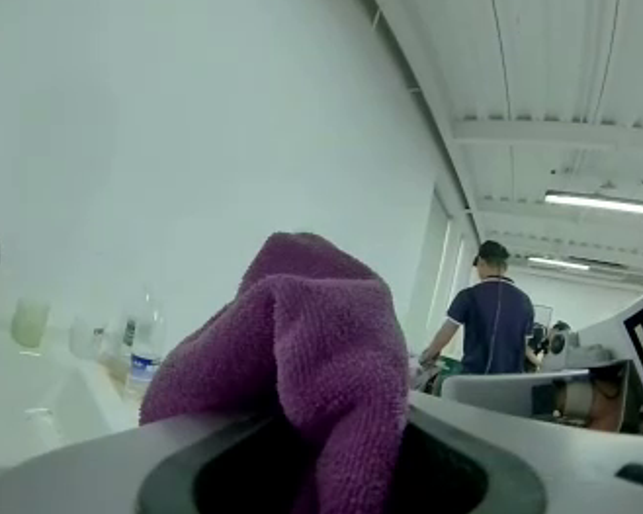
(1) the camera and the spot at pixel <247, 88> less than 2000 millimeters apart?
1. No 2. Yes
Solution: 2.
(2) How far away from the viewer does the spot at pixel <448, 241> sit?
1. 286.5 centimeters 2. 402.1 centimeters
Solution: 2.
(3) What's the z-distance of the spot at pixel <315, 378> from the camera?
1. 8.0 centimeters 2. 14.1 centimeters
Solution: 1.
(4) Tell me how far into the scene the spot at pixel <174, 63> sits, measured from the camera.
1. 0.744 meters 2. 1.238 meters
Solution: 1.
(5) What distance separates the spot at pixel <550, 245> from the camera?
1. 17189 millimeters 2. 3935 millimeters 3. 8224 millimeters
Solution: 2.
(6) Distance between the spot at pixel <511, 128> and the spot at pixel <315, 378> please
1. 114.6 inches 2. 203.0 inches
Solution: 1.
